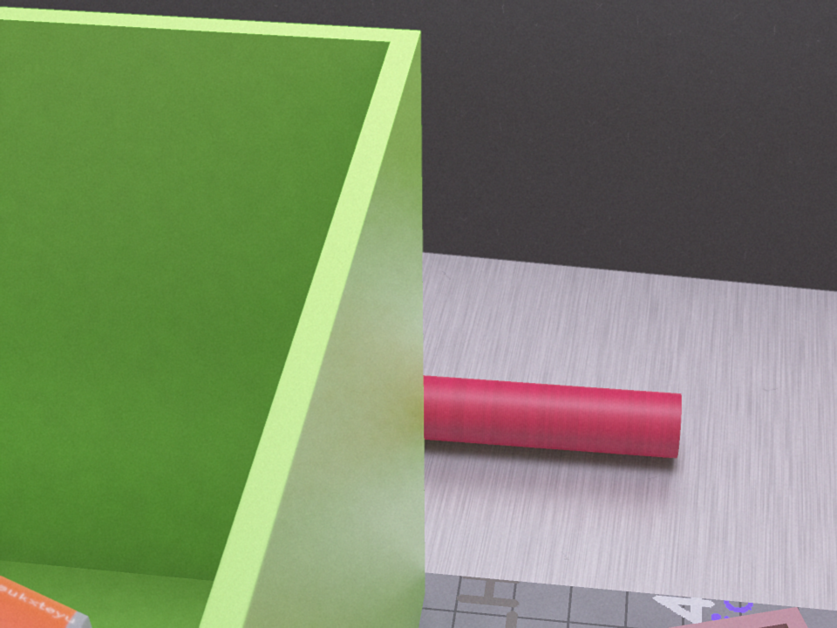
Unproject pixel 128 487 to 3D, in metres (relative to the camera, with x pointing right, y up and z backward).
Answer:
(-0.099, -0.059, -0.573)

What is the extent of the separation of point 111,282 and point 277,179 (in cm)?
6.9

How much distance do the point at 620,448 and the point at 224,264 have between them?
7.86 inches

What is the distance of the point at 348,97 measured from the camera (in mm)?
470

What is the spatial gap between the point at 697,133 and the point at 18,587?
613mm

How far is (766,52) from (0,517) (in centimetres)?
44.6

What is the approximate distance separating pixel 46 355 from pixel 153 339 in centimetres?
3.8

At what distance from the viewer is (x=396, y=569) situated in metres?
0.502

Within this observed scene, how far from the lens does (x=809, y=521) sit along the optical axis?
0.621 m

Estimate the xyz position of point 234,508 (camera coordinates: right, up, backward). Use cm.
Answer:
(-6.3, -6.7, -57.2)

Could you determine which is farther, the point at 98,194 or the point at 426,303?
the point at 426,303

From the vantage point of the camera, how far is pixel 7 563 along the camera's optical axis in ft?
1.978

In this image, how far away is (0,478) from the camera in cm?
57.9

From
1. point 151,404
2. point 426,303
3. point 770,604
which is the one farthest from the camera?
point 426,303

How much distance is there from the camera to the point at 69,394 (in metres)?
0.551

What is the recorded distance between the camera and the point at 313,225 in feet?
1.633

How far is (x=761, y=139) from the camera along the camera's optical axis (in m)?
0.857

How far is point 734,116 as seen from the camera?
0.852m

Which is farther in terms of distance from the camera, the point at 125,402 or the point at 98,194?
the point at 125,402

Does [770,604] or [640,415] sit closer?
[770,604]

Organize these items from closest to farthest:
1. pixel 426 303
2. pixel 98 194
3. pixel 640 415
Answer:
pixel 98 194
pixel 640 415
pixel 426 303

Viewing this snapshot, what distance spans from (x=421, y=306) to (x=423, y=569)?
112 mm

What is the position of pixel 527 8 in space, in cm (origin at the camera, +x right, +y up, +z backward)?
(5.4, 15.3, -83.7)
